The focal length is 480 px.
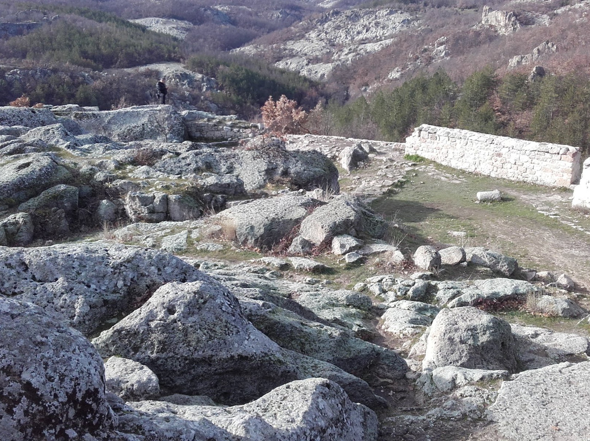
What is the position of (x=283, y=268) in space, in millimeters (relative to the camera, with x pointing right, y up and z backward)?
(-160, -682, -6789)

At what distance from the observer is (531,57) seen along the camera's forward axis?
44344 millimetres

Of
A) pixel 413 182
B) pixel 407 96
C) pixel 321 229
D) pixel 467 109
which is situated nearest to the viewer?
pixel 321 229

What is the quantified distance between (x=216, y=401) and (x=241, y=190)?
7.69 meters

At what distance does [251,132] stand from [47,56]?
4090cm

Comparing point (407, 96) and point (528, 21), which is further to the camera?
point (528, 21)

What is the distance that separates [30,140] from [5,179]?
10.00ft

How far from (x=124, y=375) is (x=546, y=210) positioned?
11749mm

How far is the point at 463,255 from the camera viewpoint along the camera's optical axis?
23.7 feet

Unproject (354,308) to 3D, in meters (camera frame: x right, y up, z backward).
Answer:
(0.68, -1.01, -5.48)

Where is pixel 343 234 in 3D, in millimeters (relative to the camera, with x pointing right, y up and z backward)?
(768, -221, -7566)

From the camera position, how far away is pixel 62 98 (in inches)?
1511

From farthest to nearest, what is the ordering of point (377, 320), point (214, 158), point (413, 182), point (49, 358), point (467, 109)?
point (467, 109)
point (413, 182)
point (214, 158)
point (377, 320)
point (49, 358)

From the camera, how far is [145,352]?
2.74m

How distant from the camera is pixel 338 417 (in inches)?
95.0

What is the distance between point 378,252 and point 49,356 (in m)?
5.97

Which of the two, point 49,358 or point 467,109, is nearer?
point 49,358

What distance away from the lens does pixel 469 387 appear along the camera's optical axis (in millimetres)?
3168

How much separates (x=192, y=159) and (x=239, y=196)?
194 centimetres

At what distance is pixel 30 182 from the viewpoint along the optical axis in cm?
888

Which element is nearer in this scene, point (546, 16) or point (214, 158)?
point (214, 158)

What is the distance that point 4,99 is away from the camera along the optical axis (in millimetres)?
37406

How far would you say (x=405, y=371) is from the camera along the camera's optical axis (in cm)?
383
